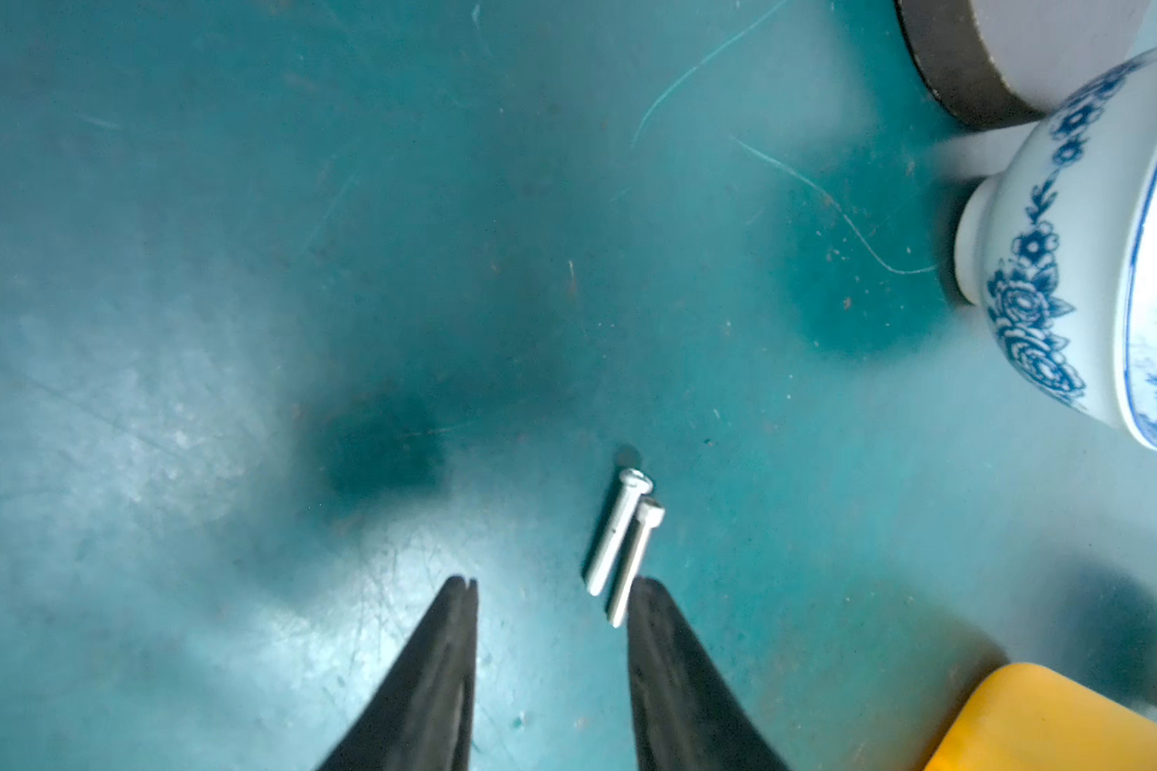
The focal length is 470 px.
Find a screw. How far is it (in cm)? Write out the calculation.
Pixel: (648, 515)
Endpoints: (609, 617), (654, 500)
Size in pixels = sqrt((654 - 609)^2 + (617 - 500)^2) = 125 px
Real size: about 3.4 cm
Distance from the camera = focal length * real size / size in pixels = 470 * 3.4 / 125 = 12.8 cm
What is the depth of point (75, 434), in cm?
8.5
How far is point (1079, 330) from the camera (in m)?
0.124
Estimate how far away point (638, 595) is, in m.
0.088
